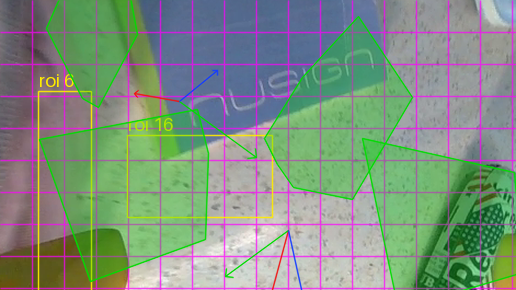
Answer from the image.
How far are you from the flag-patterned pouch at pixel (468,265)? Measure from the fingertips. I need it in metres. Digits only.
0.248

